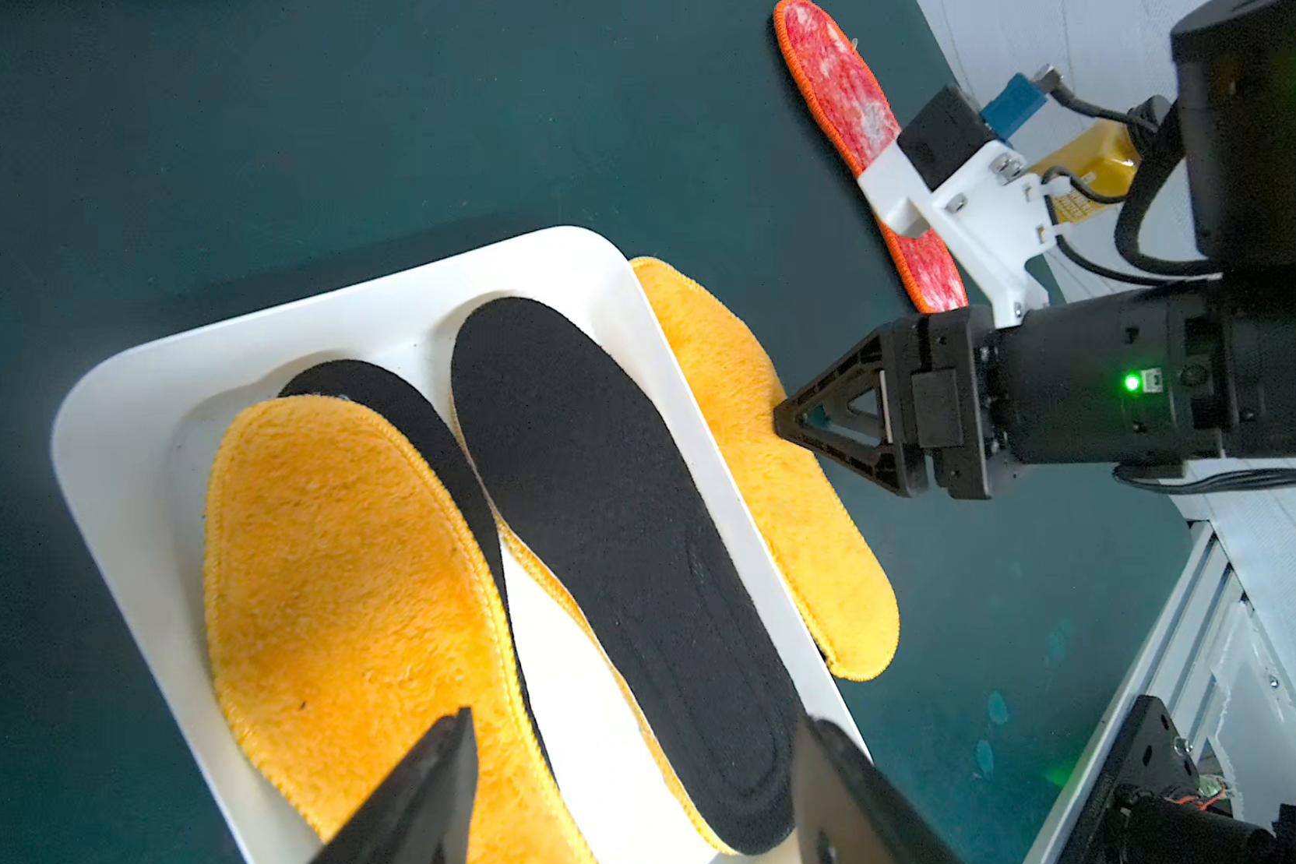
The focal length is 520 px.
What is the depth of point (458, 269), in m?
0.19
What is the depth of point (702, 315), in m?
0.27
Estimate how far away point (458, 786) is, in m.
0.09
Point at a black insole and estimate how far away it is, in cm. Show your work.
Location: (571, 446)
Endpoints: (580, 607), (711, 520)
Apparent span = √((711 - 580)² + (607 - 520)²) = 157 px
Physical span ≈ 6.5 cm
Distance from the camera = focal length × physical span / apparent span = 520 × 6.5 / 157 = 21.5 cm
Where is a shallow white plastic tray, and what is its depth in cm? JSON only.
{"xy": [145, 417], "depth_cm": 15.5}
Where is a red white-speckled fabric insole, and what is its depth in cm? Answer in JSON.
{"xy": [841, 92], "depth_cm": 34.9}
